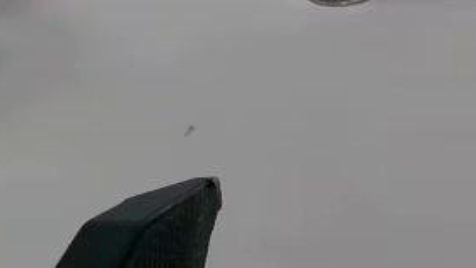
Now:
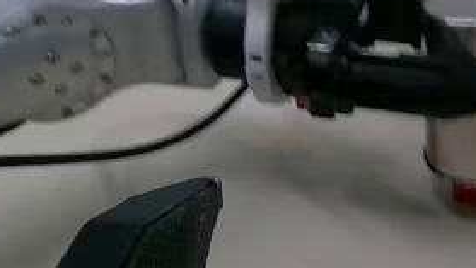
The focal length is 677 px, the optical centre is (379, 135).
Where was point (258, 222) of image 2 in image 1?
[90, 83]
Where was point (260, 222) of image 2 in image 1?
[92, 83]
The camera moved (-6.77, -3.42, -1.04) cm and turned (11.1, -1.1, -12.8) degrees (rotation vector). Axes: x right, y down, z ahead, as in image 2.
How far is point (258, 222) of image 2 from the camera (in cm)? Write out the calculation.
Match in image 1: (90, 83)
Lens distortion: small
Corrected for the turn = (90, 83) rotated by (-11.1, 1.1, 12.8) degrees = (110, 153)
Shift in x = 110 - 258 = -148 px
Pixels from centre = 110 - 379 = -269 px
Depth = (focal length * move right - pixels from centre * move ahead) / shift = (677 * (-6.77) - (-269) * (-1.04)) / (-148) = (-4583.29 - 279.76) / (-148) = -4863.05 / (-148) = 32.9 cm
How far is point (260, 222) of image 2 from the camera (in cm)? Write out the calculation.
Match in image 1: (92, 83)
Lens distortion: small
Corrected for the turn = (92, 83) rotated by (-11.1, 1.1, 12.8) degrees = (112, 153)
Shift in x = 112 - 260 = -148 px
Pixels from centre = 112 - 379 = -267 px
Depth = (focal length * move right - pixels from centre * move ahead) / shift = (677 * (-6.77) - (-267) * (-1.04)) / (-148) = (-4583.29 - 277.68) / (-148) = -4860.97 / (-148) = 32.8 cm
